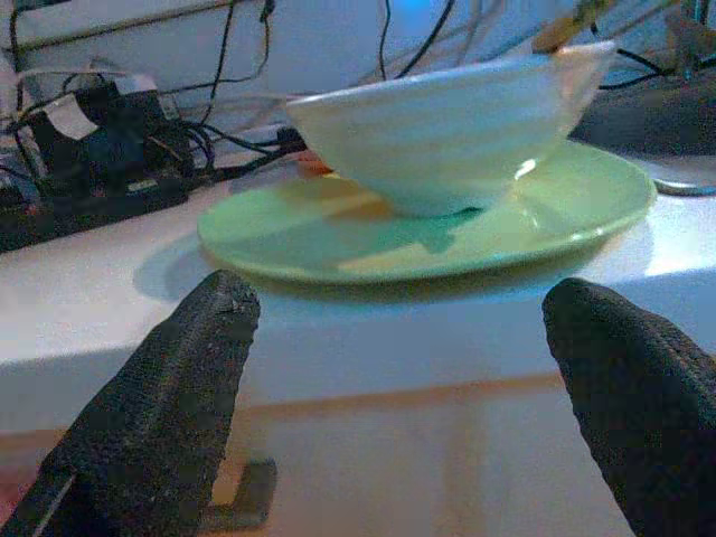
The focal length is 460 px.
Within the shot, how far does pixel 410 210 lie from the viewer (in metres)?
0.23

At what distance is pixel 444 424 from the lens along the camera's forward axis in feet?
0.62

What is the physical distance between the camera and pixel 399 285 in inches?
6.71

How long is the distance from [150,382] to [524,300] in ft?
0.40

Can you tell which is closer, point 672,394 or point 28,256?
point 672,394

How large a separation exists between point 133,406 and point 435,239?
14.9cm

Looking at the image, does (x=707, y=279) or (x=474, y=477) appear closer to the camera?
(x=707, y=279)

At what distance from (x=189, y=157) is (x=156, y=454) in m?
0.50

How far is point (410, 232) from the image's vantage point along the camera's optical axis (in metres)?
0.21

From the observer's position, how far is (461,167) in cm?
18.8

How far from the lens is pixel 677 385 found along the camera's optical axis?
6.4 centimetres

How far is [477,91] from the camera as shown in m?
0.16

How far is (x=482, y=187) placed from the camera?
7.93 inches

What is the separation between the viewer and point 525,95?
0.545ft

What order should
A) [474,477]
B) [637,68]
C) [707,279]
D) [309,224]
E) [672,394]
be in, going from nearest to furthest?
[672,394], [707,279], [474,477], [309,224], [637,68]

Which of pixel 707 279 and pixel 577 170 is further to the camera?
pixel 577 170

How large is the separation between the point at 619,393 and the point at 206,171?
46.7 centimetres

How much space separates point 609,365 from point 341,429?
5.26 inches

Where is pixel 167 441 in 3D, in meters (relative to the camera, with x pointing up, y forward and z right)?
(-0.024, 0.064, -0.028)

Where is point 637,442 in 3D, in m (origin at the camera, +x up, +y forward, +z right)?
(-0.026, 0.070, 0.044)

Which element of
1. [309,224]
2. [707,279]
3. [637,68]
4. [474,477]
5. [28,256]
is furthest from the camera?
[637,68]

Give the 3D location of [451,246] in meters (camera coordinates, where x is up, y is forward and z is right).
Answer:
(0.011, 0.182, 0.037)

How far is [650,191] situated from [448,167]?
0.08 m
